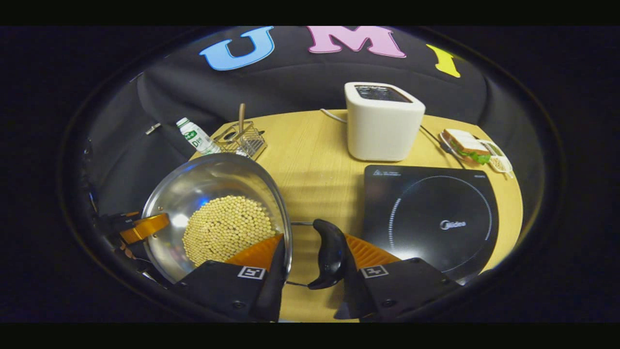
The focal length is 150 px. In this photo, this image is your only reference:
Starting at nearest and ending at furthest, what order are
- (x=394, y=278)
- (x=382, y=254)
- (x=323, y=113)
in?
(x=394, y=278)
(x=382, y=254)
(x=323, y=113)

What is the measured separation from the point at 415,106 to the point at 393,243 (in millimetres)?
229

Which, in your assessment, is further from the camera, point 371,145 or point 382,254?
point 371,145

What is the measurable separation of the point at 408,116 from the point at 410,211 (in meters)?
0.156

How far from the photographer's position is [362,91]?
0.212 m

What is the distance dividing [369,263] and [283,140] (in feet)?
1.152

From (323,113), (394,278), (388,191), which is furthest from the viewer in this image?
(323,113)

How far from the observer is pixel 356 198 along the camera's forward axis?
8.90 inches

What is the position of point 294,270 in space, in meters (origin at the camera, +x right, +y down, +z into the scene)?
(-0.023, 0.140, 0.179)

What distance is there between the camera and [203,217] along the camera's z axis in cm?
18.8

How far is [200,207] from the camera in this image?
0.199 meters

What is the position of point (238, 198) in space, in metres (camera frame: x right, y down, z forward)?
(-0.111, 0.021, 0.205)

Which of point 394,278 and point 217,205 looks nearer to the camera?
point 394,278

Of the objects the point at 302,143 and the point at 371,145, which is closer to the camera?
the point at 371,145

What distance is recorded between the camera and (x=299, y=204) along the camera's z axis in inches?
9.50

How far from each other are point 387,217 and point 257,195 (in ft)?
0.580

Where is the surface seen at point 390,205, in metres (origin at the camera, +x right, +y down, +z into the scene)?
(0.108, 0.029, 0.174)

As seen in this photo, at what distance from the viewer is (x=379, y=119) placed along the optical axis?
0.175 meters

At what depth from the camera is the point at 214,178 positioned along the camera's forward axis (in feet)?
0.632

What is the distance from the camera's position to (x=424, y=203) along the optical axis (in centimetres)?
16.1

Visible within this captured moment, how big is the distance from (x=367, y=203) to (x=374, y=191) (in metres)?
0.023

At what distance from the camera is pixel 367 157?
255 mm

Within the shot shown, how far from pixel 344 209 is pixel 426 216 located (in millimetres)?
133
